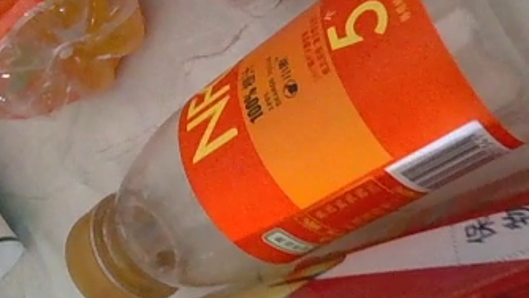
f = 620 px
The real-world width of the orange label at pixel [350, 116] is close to 5.2 cm.
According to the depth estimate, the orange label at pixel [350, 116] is 13.8 cm from the camera.
